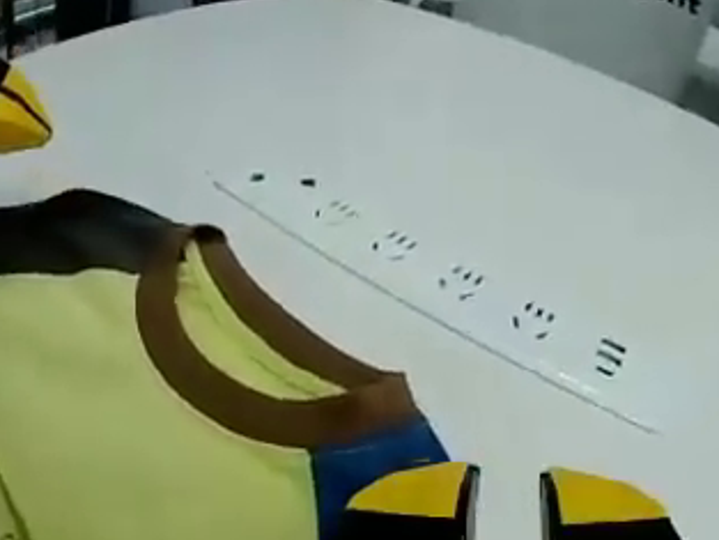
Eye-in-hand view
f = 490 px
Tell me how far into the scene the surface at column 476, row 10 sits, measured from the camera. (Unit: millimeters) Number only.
1938
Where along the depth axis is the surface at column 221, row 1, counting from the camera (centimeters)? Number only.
184.2
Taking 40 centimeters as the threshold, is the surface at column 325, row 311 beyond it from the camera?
No.
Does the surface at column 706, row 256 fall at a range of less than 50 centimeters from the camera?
Yes.
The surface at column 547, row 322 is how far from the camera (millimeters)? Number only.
227
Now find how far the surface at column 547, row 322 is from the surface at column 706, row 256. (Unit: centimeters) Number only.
16.8
